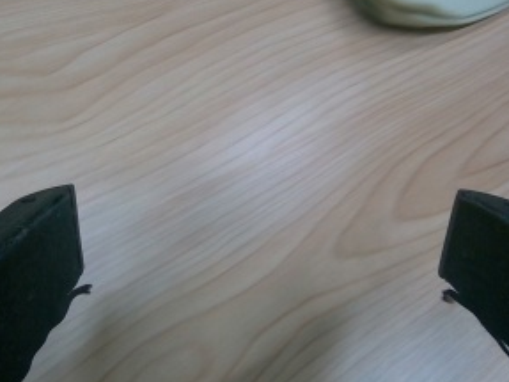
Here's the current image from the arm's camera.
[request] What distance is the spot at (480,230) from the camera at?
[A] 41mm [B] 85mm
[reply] B
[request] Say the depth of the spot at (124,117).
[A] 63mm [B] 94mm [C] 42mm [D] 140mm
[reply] D
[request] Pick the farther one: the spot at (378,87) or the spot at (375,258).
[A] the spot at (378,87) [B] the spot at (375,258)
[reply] A
